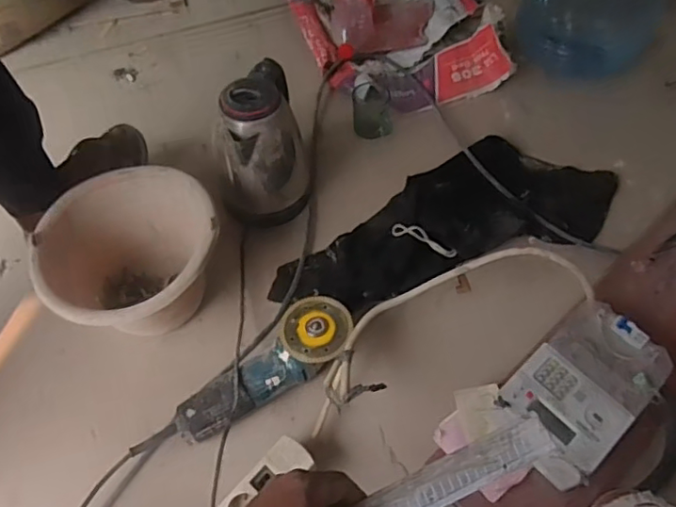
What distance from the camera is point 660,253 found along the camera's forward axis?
2.935 feet

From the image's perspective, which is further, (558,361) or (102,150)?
(102,150)

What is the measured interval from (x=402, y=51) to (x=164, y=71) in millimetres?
503

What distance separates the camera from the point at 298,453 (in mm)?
732

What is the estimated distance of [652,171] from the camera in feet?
3.35

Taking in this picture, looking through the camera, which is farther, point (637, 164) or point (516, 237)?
point (637, 164)

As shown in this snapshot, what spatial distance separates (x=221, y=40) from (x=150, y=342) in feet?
2.37

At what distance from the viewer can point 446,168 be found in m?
1.02

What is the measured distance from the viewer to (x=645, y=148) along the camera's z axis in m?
1.06

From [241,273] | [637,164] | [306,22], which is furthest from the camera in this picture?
[306,22]

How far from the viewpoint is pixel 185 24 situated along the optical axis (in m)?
1.30

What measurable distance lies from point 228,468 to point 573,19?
1.00 metres

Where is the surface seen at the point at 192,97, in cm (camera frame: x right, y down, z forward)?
(-29.4, -31.5, 118.6)

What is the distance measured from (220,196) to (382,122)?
32.3 centimetres

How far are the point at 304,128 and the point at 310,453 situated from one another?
2.049 feet

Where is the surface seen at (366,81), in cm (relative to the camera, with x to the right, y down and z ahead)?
(5.5, -33.1, 112.8)

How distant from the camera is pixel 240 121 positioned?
2.801ft

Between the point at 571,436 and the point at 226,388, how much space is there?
0.43 m

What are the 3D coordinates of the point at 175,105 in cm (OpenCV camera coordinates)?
(-32.5, -29.7, 117.3)

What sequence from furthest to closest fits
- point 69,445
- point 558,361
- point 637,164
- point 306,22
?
point 306,22
point 637,164
point 69,445
point 558,361

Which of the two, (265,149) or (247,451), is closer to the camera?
(247,451)

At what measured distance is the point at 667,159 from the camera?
3.395 feet

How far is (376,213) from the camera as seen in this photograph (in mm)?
1000
